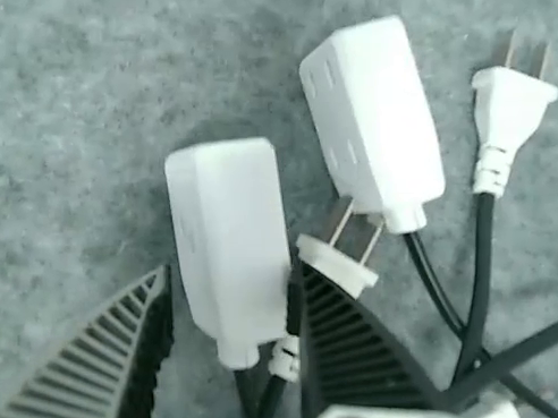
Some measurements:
If the white outlet socket had been mistakenly moved to exactly where the two-prong plug is, which way would it need to go back in the image, left or right?
left
If x runs from the photo's left edge rightward, is the white outlet socket's x minus the two-prong plug's x positive?
no
